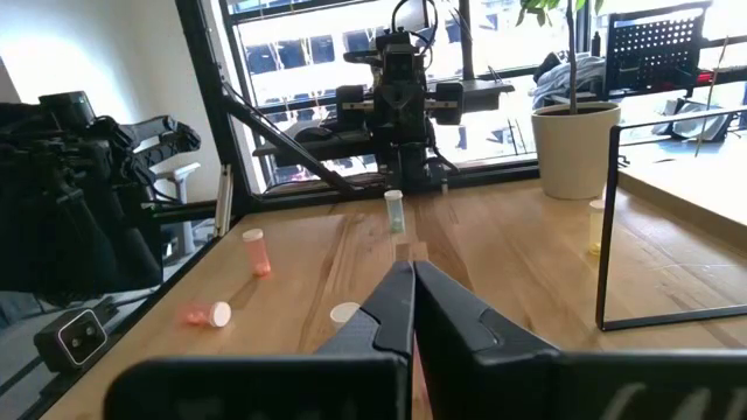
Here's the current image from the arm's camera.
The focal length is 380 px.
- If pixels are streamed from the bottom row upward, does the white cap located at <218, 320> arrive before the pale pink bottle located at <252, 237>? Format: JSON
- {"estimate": "yes"}
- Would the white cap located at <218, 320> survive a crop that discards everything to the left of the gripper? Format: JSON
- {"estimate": "no"}
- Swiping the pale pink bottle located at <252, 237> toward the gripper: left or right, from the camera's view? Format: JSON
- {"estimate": "right"}
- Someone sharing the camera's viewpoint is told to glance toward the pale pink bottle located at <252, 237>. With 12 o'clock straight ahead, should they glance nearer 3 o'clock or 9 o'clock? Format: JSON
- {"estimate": "9 o'clock"}
